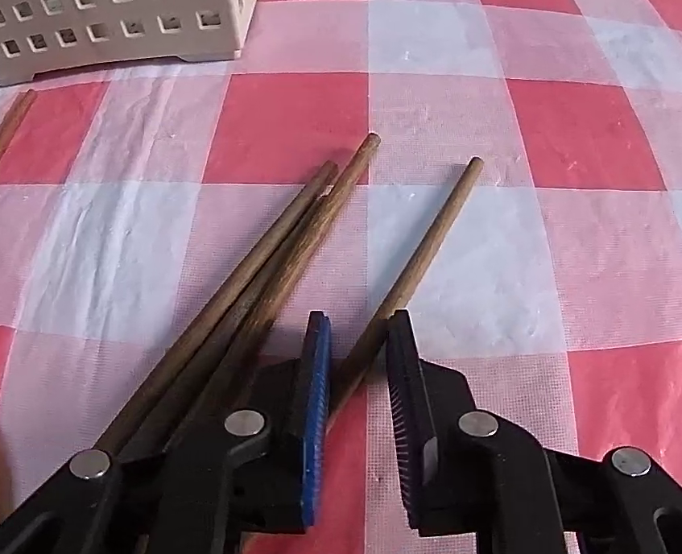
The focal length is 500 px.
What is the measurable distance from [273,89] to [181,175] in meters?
0.052

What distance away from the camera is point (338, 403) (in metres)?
0.128

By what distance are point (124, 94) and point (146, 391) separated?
0.129m

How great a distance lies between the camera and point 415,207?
6.14 inches

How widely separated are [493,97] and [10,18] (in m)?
0.212

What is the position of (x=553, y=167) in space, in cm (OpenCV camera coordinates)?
(7.6, -3.8, 16.3)

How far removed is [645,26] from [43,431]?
320 millimetres

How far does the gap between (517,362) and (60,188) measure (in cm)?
16.7

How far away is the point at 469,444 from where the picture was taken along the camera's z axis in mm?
75

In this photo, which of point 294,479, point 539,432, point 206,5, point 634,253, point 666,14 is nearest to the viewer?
point 294,479

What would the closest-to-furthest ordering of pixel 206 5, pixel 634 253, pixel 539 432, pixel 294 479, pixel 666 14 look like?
pixel 294 479, pixel 539 432, pixel 634 253, pixel 206 5, pixel 666 14

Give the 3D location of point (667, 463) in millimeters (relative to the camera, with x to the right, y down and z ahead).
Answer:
(92, 57, 114)

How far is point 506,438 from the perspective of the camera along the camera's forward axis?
7.4 cm

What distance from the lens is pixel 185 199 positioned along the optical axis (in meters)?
0.160

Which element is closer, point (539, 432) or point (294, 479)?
point (294, 479)

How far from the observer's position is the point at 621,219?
151mm

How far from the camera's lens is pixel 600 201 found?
0.155 metres

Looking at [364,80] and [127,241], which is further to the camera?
[364,80]

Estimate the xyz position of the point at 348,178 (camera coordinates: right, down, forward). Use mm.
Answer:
(2, -32, 160)

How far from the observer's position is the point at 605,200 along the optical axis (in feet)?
0.509

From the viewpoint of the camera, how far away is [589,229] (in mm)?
150

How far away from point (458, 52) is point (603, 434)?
0.160 m

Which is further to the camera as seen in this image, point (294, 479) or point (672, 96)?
point (672, 96)
